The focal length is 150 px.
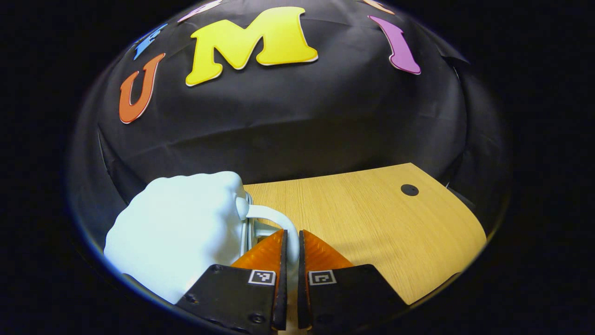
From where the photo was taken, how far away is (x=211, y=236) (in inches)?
3.84

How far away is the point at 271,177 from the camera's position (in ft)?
1.370

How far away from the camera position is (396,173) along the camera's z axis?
401 mm

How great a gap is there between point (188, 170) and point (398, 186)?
2.058 ft

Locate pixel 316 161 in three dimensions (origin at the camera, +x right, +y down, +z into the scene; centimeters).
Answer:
(5.8, -2.9, 40.6)

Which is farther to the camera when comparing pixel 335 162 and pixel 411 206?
pixel 335 162

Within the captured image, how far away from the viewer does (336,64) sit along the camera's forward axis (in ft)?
0.877

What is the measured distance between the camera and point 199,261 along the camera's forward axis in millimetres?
80

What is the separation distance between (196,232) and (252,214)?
59 mm

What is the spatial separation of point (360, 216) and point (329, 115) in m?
0.276

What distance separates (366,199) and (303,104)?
0.298 m

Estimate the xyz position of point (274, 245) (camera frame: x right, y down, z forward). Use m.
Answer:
(-0.018, 0.069, 0.105)

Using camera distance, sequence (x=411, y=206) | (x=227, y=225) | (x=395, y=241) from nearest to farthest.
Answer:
1. (x=227, y=225)
2. (x=395, y=241)
3. (x=411, y=206)

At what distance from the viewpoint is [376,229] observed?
0.793 feet

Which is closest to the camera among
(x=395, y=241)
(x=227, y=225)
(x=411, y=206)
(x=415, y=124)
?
(x=227, y=225)

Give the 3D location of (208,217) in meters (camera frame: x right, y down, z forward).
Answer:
(-0.075, 0.047, 0.107)

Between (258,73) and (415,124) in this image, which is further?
(415,124)

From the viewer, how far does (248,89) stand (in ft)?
0.947

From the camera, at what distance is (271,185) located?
1.427ft

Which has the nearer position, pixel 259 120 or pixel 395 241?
pixel 395 241

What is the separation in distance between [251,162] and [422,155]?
59.9 cm

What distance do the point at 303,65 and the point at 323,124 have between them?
0.589 ft

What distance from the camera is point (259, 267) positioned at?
2.91 inches
